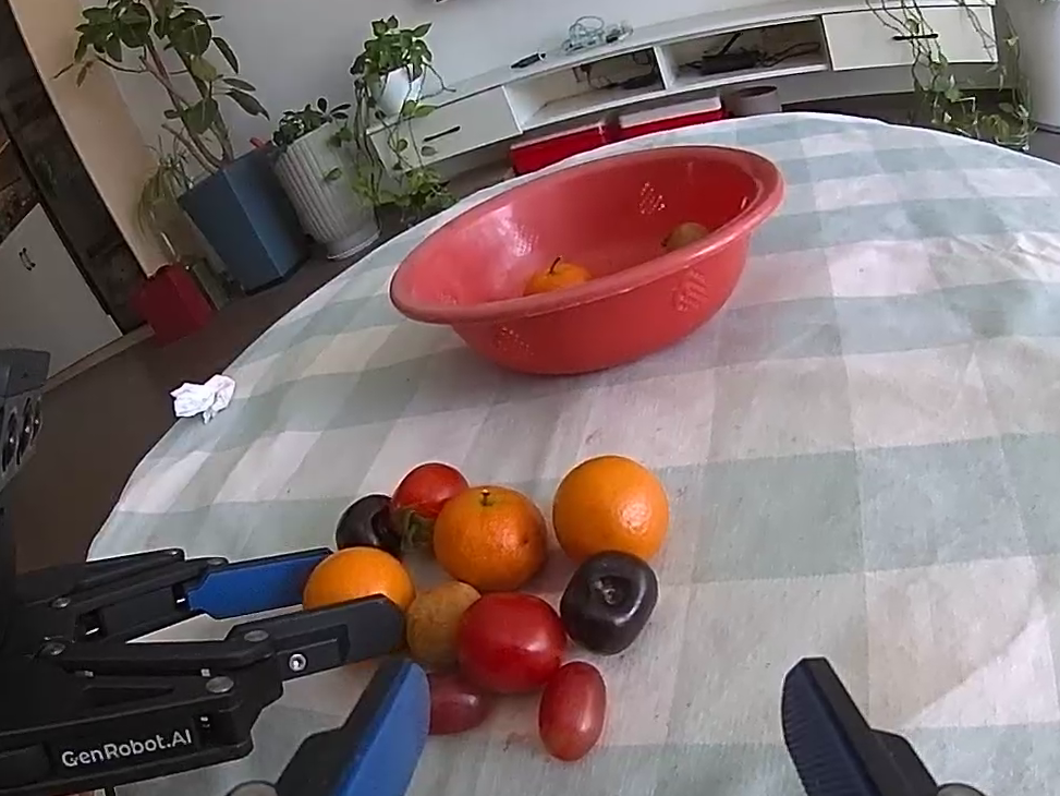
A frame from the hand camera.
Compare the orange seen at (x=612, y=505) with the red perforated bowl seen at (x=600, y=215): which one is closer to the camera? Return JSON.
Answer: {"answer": "orange"}
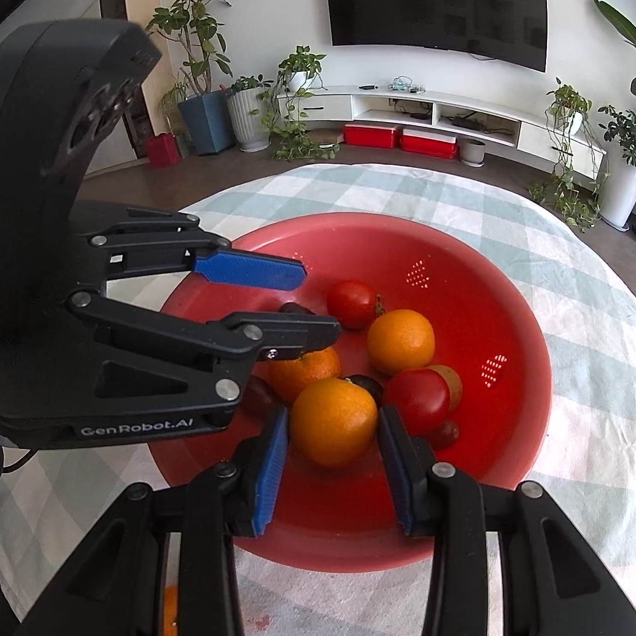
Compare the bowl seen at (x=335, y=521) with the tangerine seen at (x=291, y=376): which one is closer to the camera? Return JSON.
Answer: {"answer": "bowl"}
